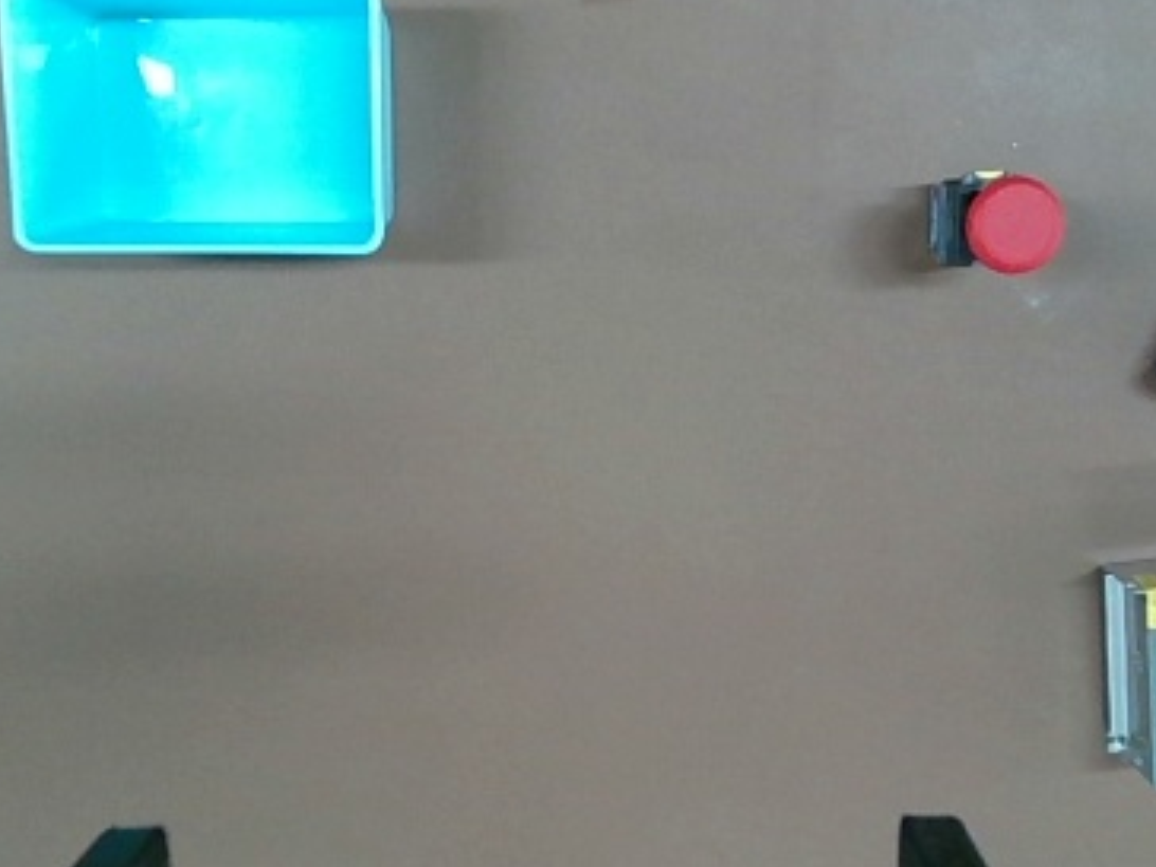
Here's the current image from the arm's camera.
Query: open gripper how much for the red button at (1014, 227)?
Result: 1.5 in.
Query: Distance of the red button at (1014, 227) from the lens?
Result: 19.0 in.
